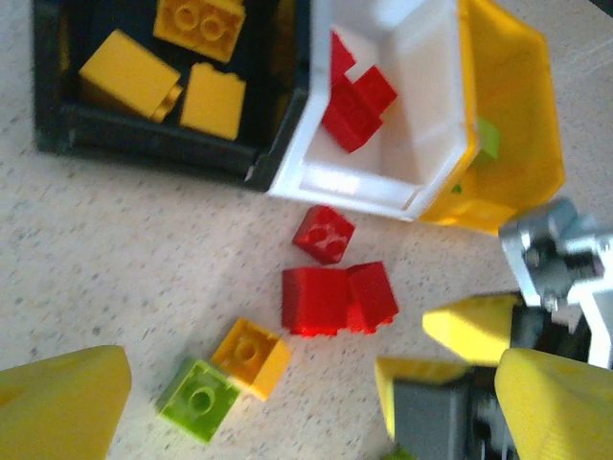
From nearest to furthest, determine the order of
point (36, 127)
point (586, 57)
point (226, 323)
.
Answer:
point (36, 127) < point (226, 323) < point (586, 57)

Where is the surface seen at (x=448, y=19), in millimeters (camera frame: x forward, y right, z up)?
(269, 104, 153)

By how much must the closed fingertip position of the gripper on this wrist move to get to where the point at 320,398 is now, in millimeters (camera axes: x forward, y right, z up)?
(159, 8, -80)

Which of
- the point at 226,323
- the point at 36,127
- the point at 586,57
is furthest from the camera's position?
the point at 586,57

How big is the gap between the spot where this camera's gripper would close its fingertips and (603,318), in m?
0.121

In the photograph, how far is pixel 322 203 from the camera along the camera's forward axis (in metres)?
0.250

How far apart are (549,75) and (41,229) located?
1.318 feet

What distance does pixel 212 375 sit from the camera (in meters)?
0.202

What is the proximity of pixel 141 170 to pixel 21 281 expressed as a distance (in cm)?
8.4

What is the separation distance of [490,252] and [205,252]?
11.01 inches

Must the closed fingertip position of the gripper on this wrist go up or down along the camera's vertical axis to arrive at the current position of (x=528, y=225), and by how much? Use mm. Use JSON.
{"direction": "up", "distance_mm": 36}

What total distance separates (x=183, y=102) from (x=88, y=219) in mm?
88

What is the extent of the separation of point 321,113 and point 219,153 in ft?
0.196

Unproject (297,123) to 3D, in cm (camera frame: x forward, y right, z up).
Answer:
(20.2, -0.5, 5.8)

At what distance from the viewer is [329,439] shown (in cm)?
25.0

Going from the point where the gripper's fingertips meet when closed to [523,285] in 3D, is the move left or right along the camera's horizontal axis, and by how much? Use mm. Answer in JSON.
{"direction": "right", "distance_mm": 92}

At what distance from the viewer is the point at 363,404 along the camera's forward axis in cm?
26.7

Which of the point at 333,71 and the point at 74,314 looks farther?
the point at 333,71

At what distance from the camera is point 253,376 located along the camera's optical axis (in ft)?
0.676

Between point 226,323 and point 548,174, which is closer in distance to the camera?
point 226,323

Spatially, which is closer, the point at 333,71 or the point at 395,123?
the point at 333,71

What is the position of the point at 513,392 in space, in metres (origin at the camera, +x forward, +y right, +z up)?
(0.086, 0.048, -0.038)

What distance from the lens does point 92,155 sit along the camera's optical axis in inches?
7.26

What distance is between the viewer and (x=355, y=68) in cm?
31.9

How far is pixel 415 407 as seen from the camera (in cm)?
17.3

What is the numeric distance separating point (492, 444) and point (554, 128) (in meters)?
0.271

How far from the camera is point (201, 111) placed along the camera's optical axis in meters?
0.210
